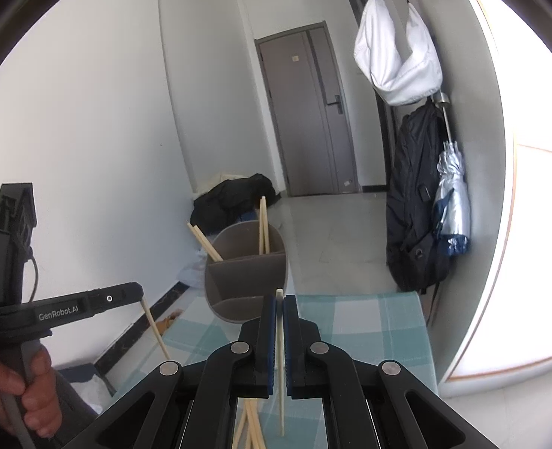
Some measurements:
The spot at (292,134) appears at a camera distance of 246.7cm.
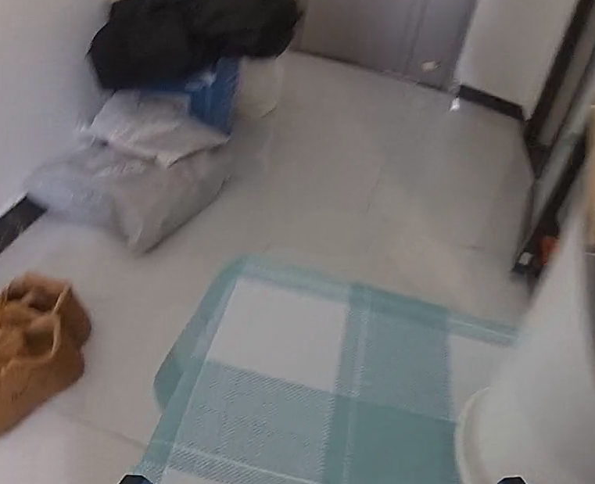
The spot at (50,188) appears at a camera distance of 97.0cm.
